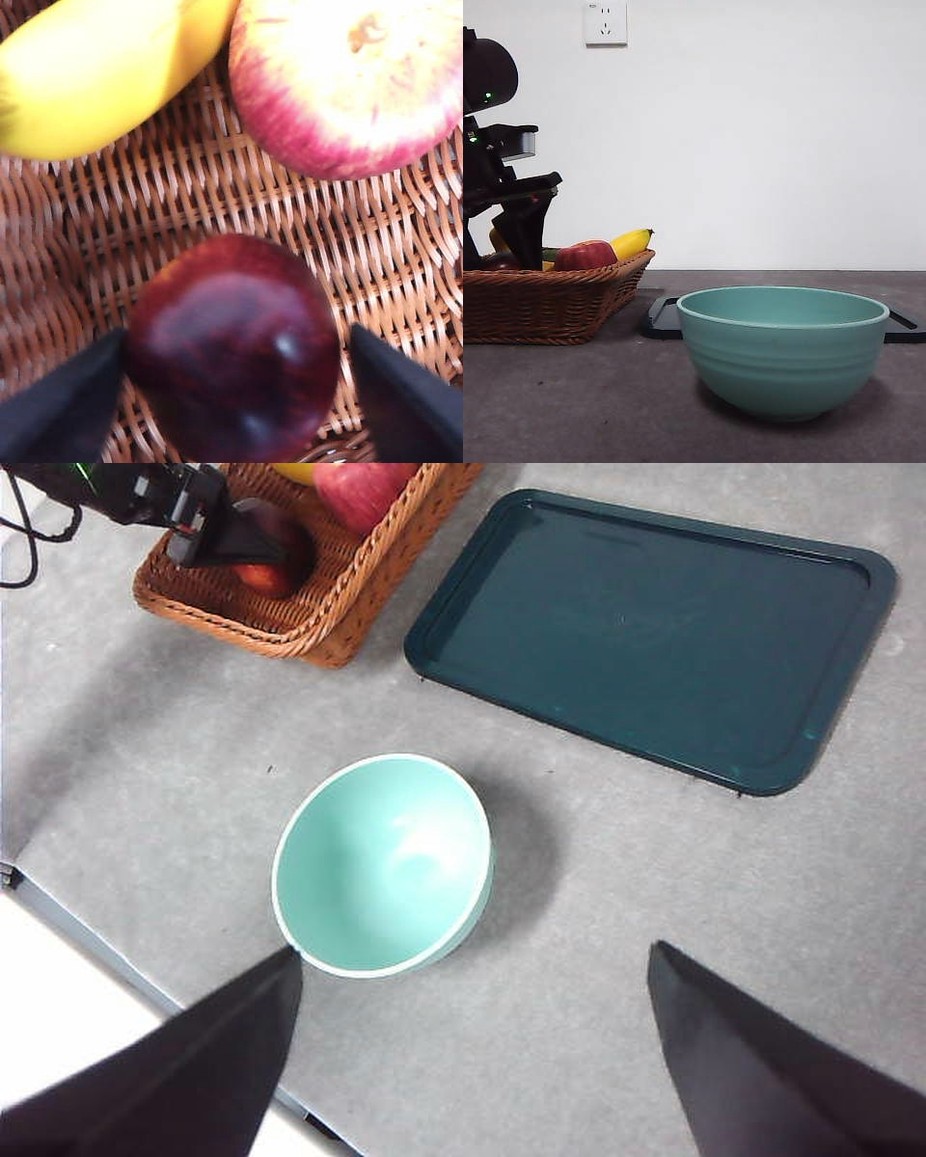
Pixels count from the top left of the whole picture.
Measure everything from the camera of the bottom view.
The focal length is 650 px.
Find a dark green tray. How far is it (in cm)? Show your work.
Location: (658, 628)
Edge pixels: (463, 550), (851, 688)
Size in pixels = √((851 - 463)² + (688 - 550)²) = 412 px
True size ≈ 27.0 cm
Distance from the camera = focal length · true size / size in pixels = 650 · 27.0 / 412 = 42.6 cm
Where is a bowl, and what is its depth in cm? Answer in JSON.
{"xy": [383, 861], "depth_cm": 37.1}
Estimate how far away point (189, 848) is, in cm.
44.3
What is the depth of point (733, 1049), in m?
0.09
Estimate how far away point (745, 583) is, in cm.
39.0
